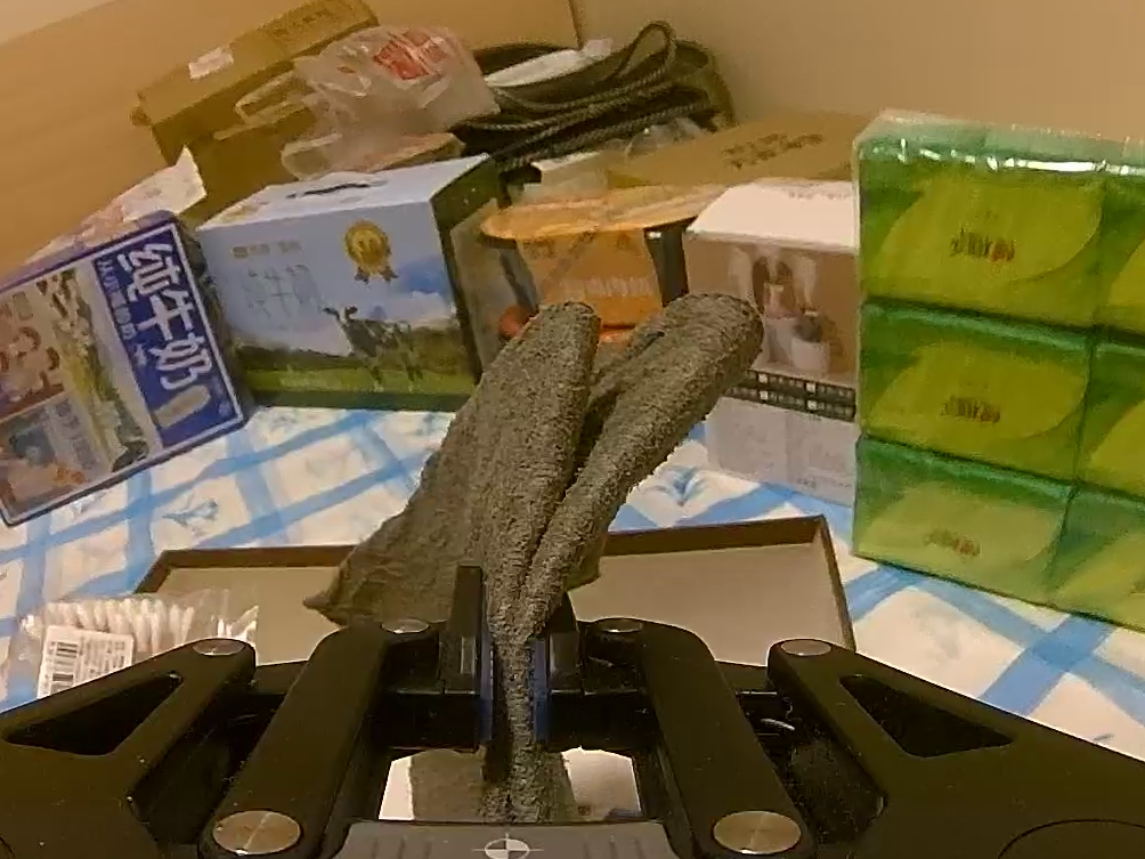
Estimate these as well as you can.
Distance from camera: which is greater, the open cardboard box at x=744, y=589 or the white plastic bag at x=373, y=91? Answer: The white plastic bag
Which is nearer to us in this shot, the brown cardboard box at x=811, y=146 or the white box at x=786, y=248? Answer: The white box
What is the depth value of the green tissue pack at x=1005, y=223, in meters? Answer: Approx. 0.357 metres
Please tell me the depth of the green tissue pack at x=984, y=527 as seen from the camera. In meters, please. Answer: Approx. 0.417 metres
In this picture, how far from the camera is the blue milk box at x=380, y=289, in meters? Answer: Approx. 0.741 metres
